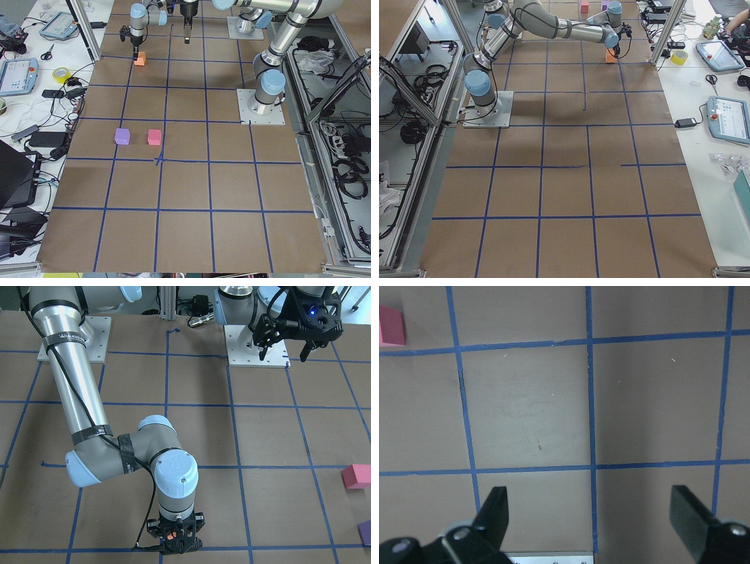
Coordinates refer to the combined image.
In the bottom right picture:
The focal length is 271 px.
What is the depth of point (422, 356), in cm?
49.6
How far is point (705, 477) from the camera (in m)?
0.53
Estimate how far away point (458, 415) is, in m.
0.52
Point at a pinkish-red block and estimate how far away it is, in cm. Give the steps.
Position in the image: (390, 325)
Endpoints: (392, 308), (392, 346)
Apparent span = 346 - 308 = 38 px
Actual span ≈ 6.3 cm
Distance = focal length · actual span / apparent span = 271 · 6.3 / 38 = 44.9 cm
